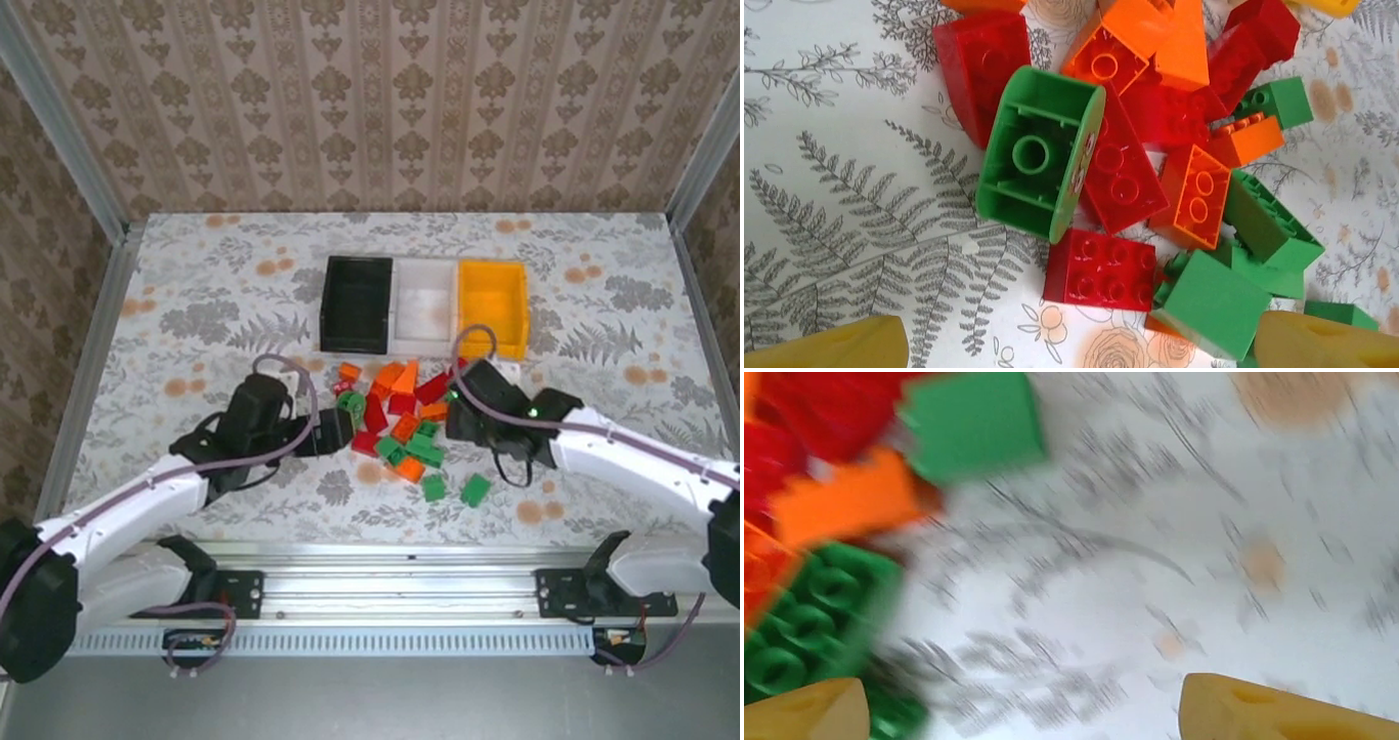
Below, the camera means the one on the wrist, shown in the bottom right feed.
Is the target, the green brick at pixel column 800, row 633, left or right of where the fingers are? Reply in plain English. Looks like left.
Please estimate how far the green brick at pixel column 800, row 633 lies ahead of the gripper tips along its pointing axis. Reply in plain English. 2.2 inches more.
